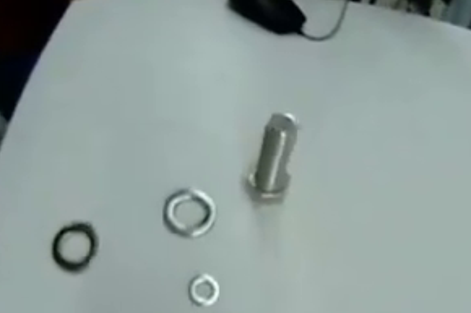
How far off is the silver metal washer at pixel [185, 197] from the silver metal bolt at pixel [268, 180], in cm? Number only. 5.9
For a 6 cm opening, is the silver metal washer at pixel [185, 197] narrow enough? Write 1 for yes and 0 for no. 1
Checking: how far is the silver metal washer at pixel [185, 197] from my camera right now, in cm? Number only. 23.7
